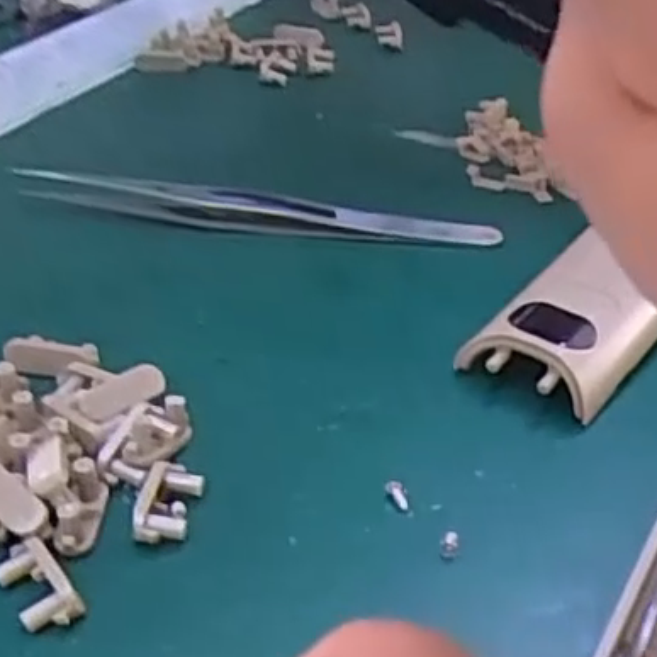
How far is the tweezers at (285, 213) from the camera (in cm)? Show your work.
Edges: (20, 187), (499, 242)
Actual size across the view ≈ 13.2 cm
Apparent size = √((499 − 20)² + (242 − 187)²) = 482 px
Focal length ≈ 1010 px
Depth = focal length × actual size ÷ apparent size = 1010 × 13.2 ÷ 482 = 27.7 cm
